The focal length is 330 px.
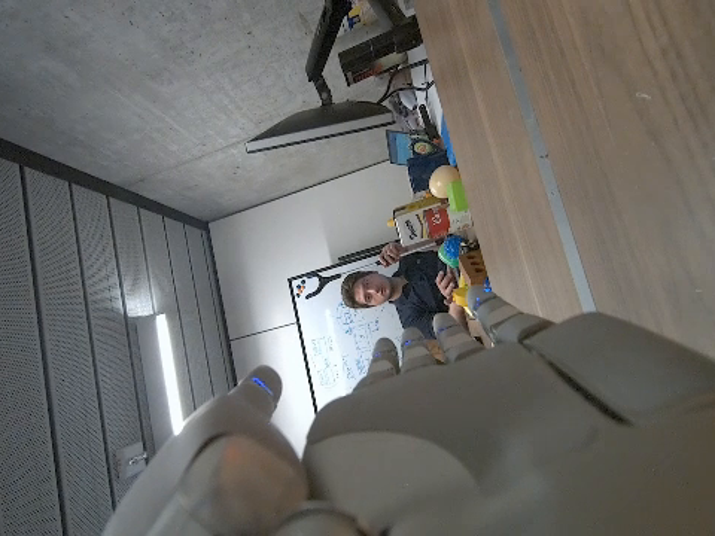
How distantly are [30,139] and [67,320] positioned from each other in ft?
2.368

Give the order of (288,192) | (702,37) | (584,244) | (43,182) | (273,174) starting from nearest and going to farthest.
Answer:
1. (702,37)
2. (584,244)
3. (43,182)
4. (273,174)
5. (288,192)

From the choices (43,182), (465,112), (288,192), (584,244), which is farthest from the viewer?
(288,192)

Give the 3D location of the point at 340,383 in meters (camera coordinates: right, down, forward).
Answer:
(-0.111, 0.661, 2.017)

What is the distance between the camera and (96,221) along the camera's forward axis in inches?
64.99

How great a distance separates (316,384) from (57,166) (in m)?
1.695

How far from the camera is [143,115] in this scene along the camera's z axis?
55.73 inches

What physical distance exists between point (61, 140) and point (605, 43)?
6.339 feet

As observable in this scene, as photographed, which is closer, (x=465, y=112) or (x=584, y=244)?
(x=584, y=244)

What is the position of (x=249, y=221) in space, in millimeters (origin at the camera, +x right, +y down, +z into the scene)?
(-854, -336, 2578)

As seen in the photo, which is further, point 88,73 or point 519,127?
point 88,73

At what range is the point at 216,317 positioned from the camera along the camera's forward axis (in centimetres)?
241.6

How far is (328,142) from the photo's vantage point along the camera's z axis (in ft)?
6.585

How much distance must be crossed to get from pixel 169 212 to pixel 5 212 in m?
0.981

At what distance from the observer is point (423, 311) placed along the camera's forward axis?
1750 millimetres

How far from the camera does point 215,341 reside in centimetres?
232.4

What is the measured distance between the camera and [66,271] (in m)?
1.431

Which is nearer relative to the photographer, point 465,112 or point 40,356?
point 465,112

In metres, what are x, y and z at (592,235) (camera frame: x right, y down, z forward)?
(0.147, -0.018, 0.215)

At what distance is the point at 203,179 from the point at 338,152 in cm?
86.3

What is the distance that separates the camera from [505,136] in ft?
1.037

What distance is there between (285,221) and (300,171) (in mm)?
410

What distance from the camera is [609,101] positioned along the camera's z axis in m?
0.174
